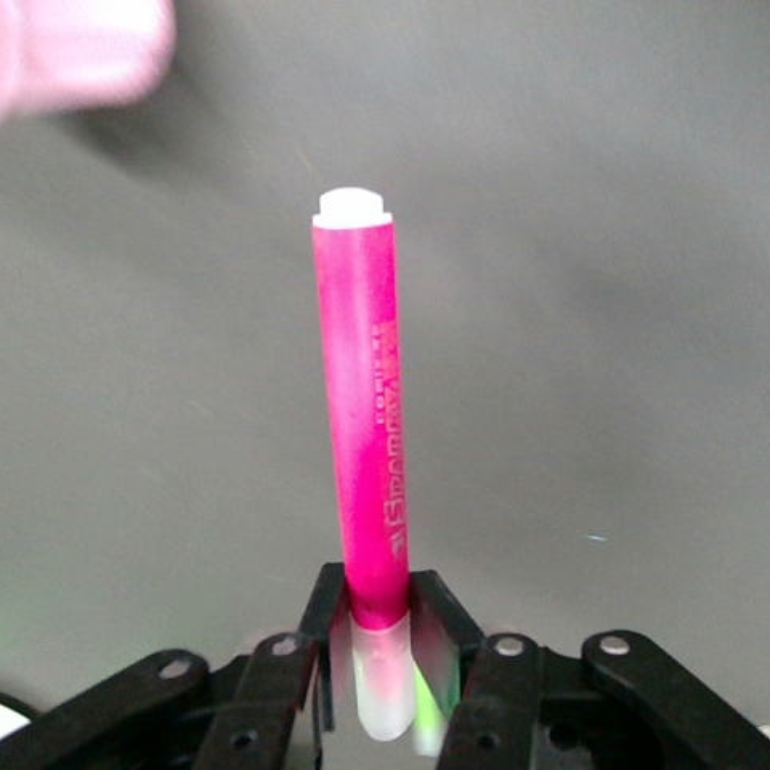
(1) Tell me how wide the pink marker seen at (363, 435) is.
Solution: 1.5 centimeters
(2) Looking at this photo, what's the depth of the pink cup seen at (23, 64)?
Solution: 24.5 centimeters
